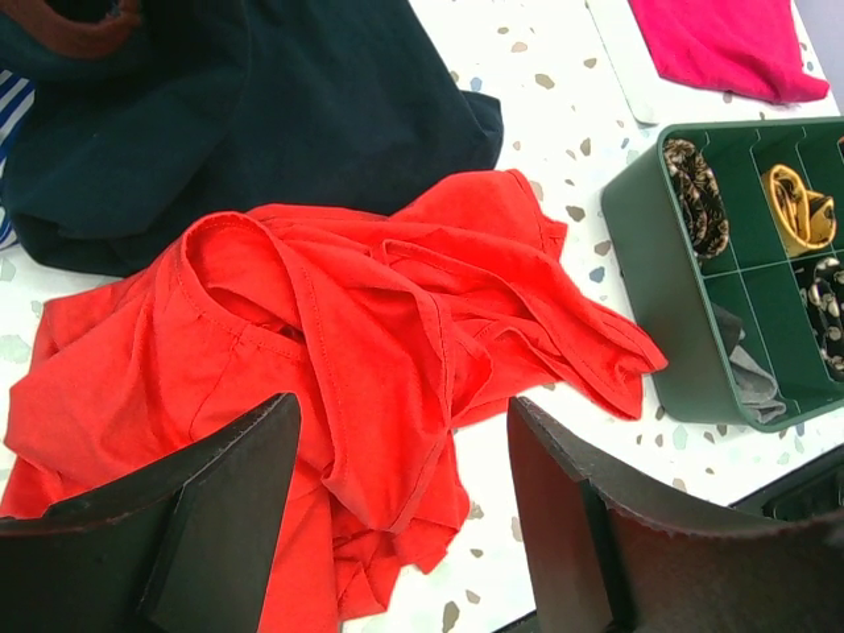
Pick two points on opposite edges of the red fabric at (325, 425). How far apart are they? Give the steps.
True span ~ 24.9 cm
Edges: (182, 237), (433, 567)
Span in pixels = sqrt((433 - 182)**2 + (567 - 237)**2) = 415 px
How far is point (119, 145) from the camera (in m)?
0.248
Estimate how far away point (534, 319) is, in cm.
38.4
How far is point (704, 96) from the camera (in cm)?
53.3
